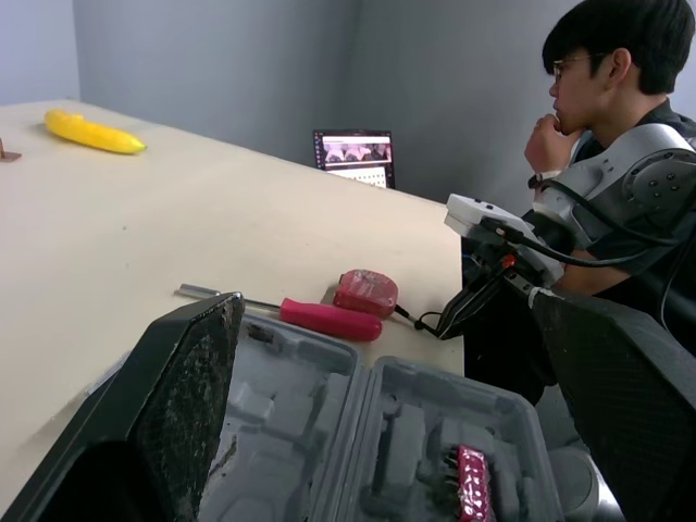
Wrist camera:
What distance separates the surface at (313,500) from the camera? A rough figure will do.
Answer: about 213 millimeters
is the surface at (340,382) further away than 400 millimeters from cam
Answer yes or no.
Answer: no
Can you measure the surface at (613,77) to the surface at (634,355)? A rough figure will do.
Answer: about 870 millimeters
How far apart are the surface at (617,488) and the surface at (616,463) in real space, point to point? A rough figure will do.
Answer: about 4 millimeters
Distance from the surface at (313,500) to the surface at (340,382)? A rough figure will do.
Answer: about 84 millimeters
